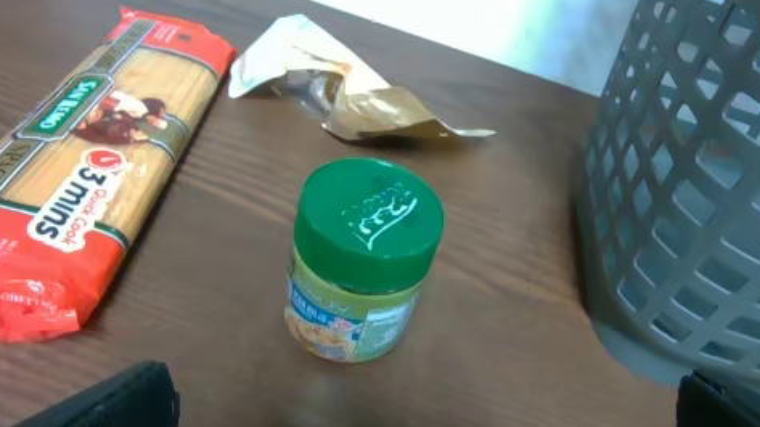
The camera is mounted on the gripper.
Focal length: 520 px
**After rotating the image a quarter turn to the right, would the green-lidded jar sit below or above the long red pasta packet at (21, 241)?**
Below

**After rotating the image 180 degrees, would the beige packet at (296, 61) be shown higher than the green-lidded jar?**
No

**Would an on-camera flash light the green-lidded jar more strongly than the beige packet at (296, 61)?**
Yes

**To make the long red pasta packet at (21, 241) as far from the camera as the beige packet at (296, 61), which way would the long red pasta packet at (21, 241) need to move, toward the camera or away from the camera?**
Away from the camera

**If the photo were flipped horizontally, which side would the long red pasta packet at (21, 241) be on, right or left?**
Right

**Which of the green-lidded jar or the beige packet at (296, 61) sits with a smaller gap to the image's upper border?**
The beige packet

